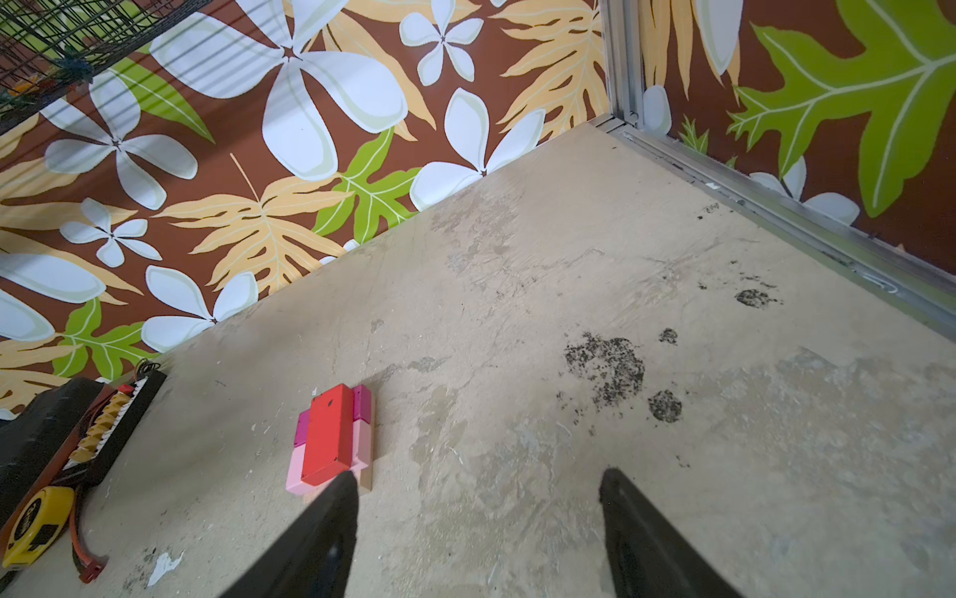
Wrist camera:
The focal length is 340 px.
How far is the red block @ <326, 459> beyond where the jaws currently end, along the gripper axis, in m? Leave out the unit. 0.093
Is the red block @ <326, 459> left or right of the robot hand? left
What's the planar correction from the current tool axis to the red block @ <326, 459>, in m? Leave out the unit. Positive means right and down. [-0.097, 0.102]
